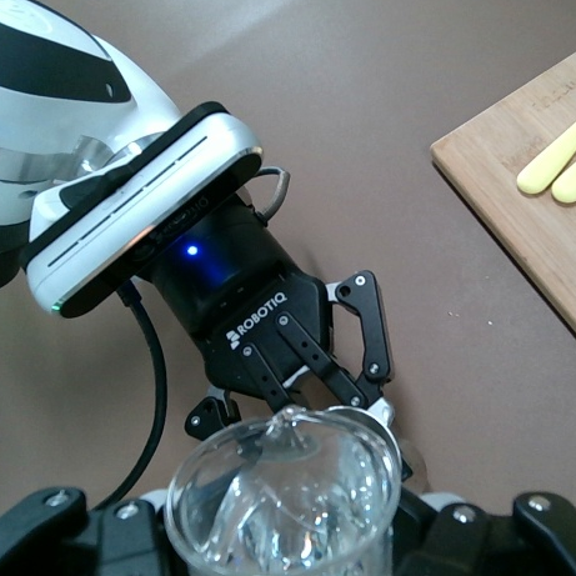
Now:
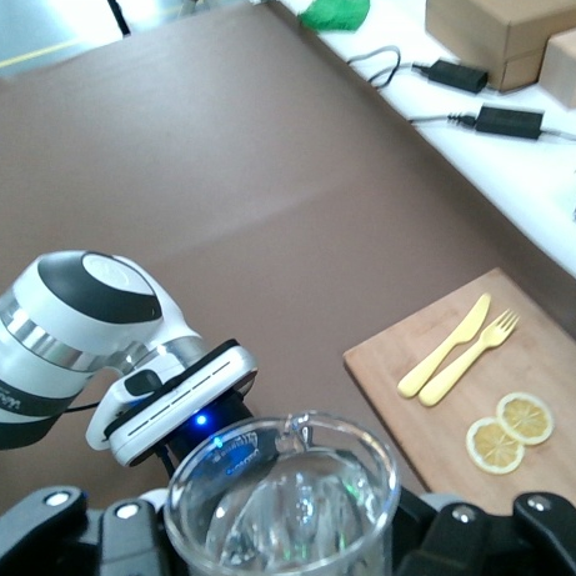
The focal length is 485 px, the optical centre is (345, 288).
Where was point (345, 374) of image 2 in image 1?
[435, 173]
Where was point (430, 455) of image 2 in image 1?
[573, 274]
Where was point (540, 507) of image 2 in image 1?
on the gripper
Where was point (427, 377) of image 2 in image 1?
[565, 163]
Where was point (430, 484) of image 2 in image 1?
[574, 315]
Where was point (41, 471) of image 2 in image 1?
[73, 323]
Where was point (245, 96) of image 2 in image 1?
out of view
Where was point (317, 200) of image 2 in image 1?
out of view
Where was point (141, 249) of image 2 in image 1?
[163, 56]
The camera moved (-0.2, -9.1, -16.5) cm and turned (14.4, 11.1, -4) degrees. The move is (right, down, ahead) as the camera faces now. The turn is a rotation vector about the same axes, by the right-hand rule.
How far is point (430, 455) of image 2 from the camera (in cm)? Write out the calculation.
Same point in image 1: (573, 274)
Lens distortion: small
With the camera's turn undone = (573, 274) rotated by (-14.4, -11.1, 4) degrees = (467, 407)
Parallax in y = 407 − 455 = -48 px
Pixels from centre = 407 − 288 = 119 px
Depth = (focal length × move down − pixels from centre × move ahead) / parallax = (485 × (-9.1) − 119 × (-16.5)) / (-48) = (-4413.5 − (-1963.5)) / (-48) = -2450 / (-48) = 51.0 cm
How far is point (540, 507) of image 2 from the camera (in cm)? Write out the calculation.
Same point in image 1: it moves with the camera, so can't triangulate
Depth ≈ 10.5 cm
